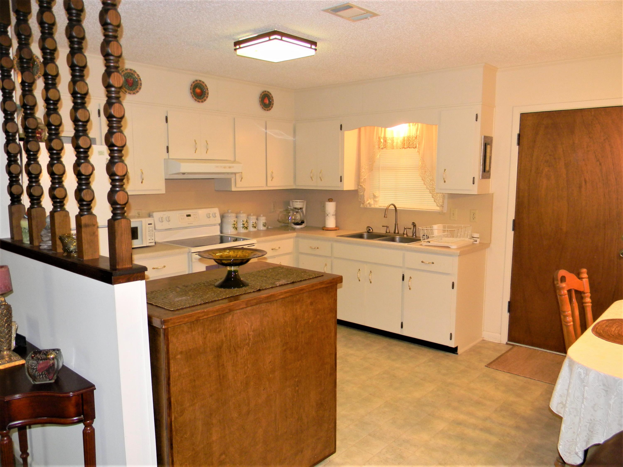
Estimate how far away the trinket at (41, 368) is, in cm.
200.1
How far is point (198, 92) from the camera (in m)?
4.631
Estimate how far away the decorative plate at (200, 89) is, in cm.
464.4
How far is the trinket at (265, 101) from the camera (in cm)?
531.1
